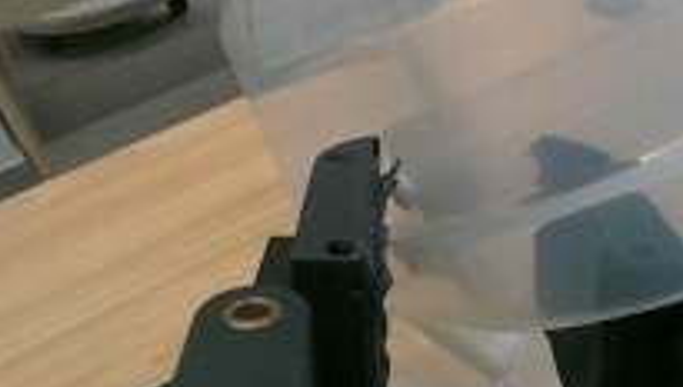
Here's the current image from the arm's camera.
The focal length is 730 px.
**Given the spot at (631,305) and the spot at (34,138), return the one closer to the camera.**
the spot at (631,305)

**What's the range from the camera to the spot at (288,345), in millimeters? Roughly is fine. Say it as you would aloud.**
sixty-nine millimetres

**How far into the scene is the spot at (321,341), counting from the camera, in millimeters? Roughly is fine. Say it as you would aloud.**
eighty-one millimetres

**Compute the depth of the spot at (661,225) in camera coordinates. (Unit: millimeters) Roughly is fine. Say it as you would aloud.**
seventy-four millimetres

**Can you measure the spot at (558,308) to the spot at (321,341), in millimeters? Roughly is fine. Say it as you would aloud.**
twenty-seven millimetres

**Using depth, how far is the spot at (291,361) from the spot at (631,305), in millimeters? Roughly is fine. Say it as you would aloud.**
thirty-seven millimetres

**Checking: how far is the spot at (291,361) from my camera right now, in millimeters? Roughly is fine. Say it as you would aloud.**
sixty-seven millimetres

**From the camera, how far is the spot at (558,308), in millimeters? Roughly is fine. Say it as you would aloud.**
eighty-one millimetres

